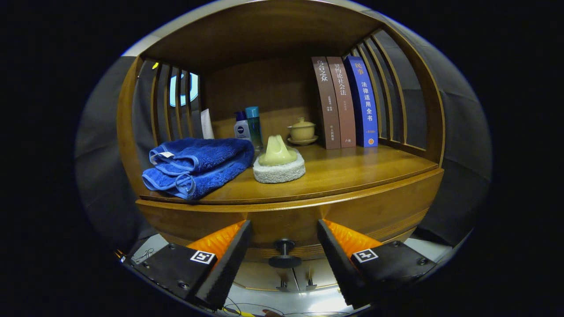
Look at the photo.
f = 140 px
The brown wooden cabinet at column 282, row 110 is at a depth of 0.441 meters.
Of pixel column 357, row 149 and pixel column 171, row 163, the one with the larger depth is pixel column 357, row 149.
Looking at the wooden countertop at column 352, row 171 and pixel column 355, row 243, the one further back is the wooden countertop at column 352, row 171.
distance from pixel column 171, row 163 to the brown wooden cabinet at column 282, row 110 is roughly 0.372 meters
Between pixel column 337, row 122 and pixel column 303, row 206, the one lying at greater depth is pixel column 337, row 122.
From the lens, pixel column 363, row 261 is about 0.052 meters away.
Pixel column 370, row 96 lies at roughly 0.251 meters from the camera.
The estimated distance from the wooden countertop at column 352, row 171 to pixel column 337, row 122 is 0.166 meters.
